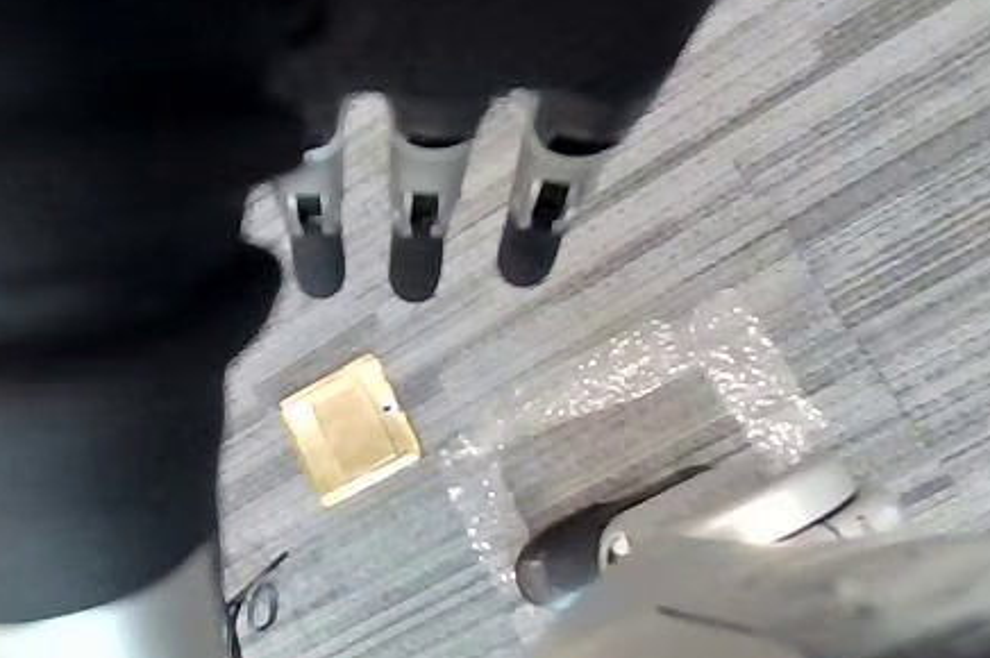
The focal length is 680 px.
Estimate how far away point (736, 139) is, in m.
0.628
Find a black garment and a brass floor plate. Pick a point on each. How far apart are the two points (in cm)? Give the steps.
Black garment: at (12, 41), depth ≈ 4.1 cm
Brass floor plate: at (350, 432), depth ≈ 65.4 cm
Gap across the image ≈ 8.3 cm
Depth gap = 65.4 − 4.1 = 61.3 cm
Distance = √(gap across the image² + depth gap²) = √(8.3² + 61.3²) = 61.9 cm
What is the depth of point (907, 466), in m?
0.564
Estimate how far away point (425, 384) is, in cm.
66.5
